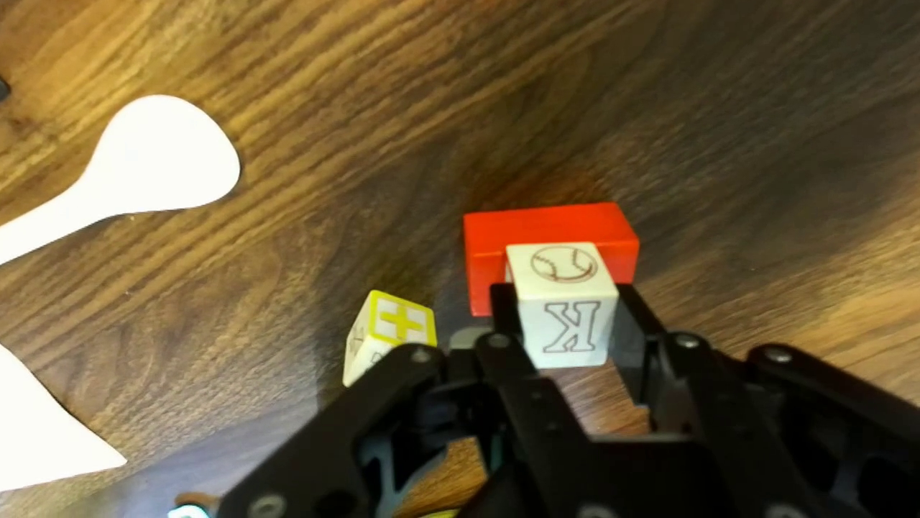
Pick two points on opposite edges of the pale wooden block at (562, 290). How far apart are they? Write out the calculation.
True size ≈ 4.0 cm
Edge pixels: (560, 242), (567, 367)
Apparent size = √((567 − 560)² + (367 − 242)²) = 125 px
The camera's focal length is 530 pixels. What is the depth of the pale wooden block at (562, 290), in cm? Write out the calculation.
Distance from the camera = focal length × true size ÷ apparent size = 530 × 4.0 ÷ 125 = 17.0 cm
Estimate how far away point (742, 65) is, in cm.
17.7
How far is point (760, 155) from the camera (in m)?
0.198
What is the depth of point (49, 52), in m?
0.159
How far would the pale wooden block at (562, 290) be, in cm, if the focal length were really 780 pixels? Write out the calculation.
Distance from the camera = focal length × true size ÷ apparent size = 780 × 4.0 ÷ 125 = 25.0 cm
